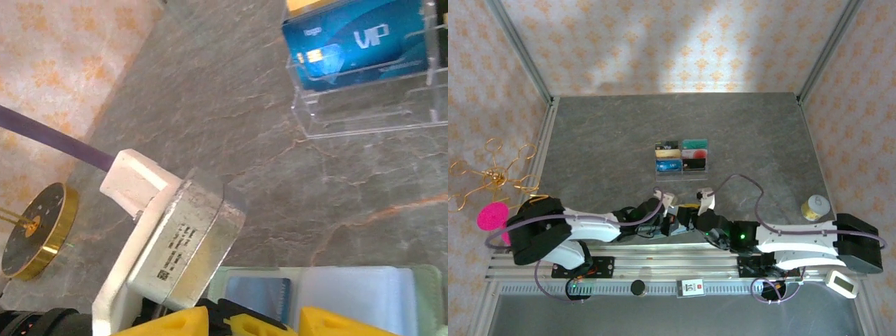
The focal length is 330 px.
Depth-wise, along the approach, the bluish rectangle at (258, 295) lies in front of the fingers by 11.1 centimeters.
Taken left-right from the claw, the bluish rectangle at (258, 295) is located 0.3 centimeters right.
